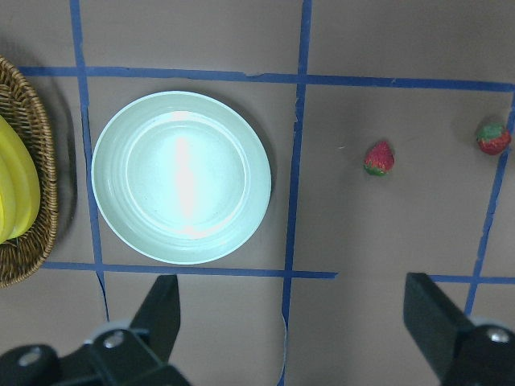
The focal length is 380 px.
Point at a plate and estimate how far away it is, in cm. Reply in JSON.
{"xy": [180, 177], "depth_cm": 43.0}
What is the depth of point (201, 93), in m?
0.409
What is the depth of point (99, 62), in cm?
40.0
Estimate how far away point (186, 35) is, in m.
0.393
